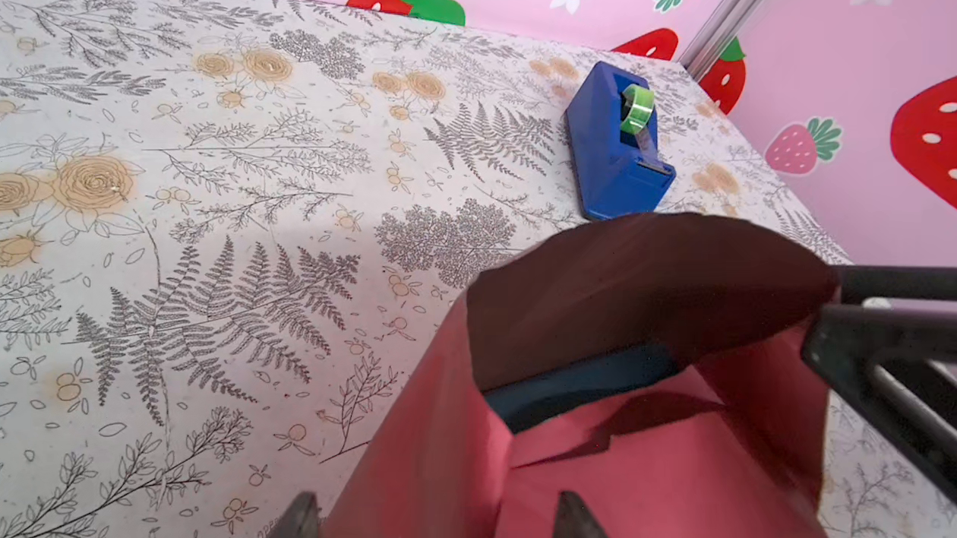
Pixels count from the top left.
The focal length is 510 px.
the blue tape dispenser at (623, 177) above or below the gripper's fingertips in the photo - Above.
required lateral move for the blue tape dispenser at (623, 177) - Right.
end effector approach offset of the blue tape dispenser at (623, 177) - 13.2 in.
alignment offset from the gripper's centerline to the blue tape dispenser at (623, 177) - Right: 6.3 in; down: 2.7 in.
